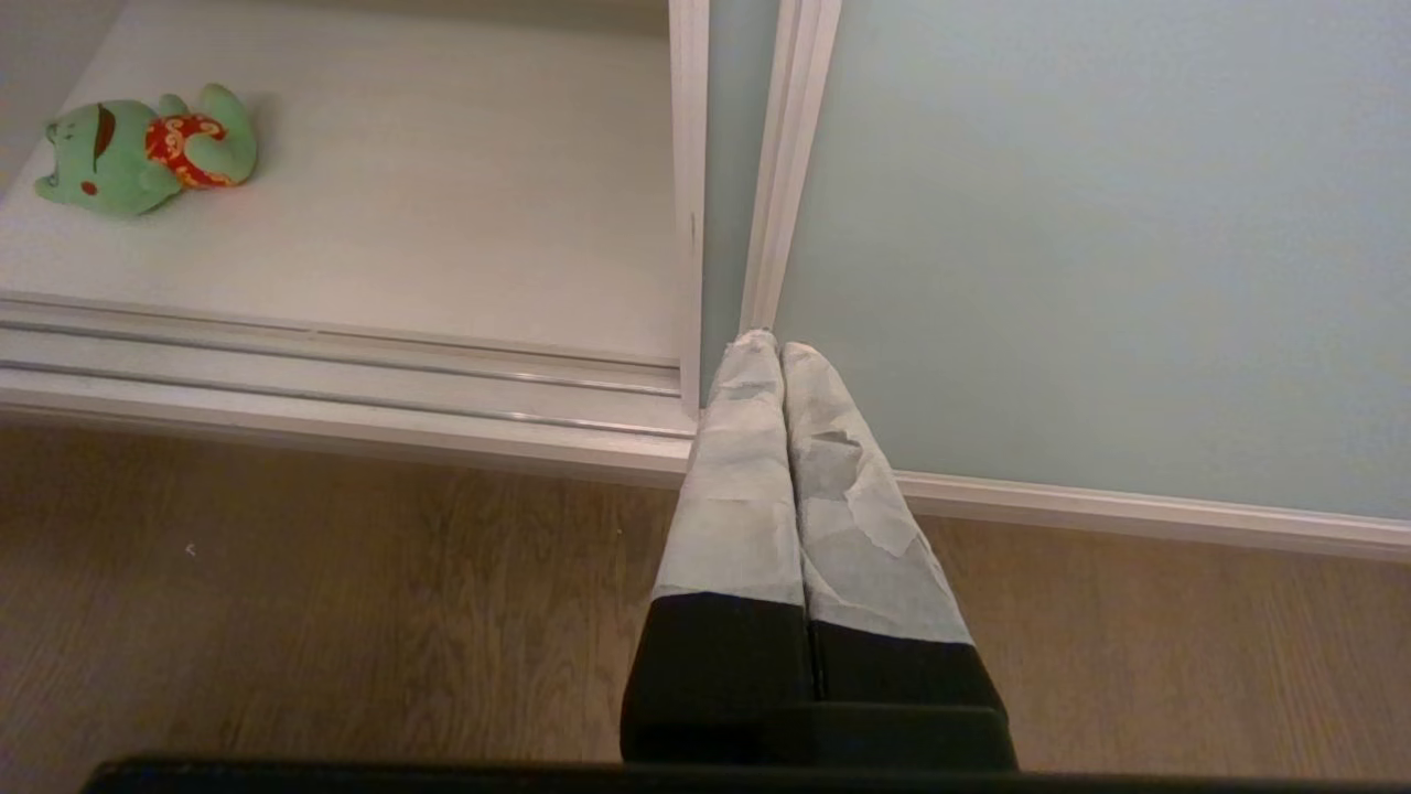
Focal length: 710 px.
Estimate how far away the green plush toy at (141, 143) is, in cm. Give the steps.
Actual size ≈ 10.8 cm
Edge pixels: (134, 100), (152, 208)
Apparent size = √((152 - 134)² + (208 - 100)²) = 109 px
Distance from the camera = focal length · actual size / apparent size = 710 · 10.8 / 109 = 70.3 cm
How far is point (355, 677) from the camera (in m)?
0.65
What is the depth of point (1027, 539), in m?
0.74
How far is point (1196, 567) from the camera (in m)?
0.75
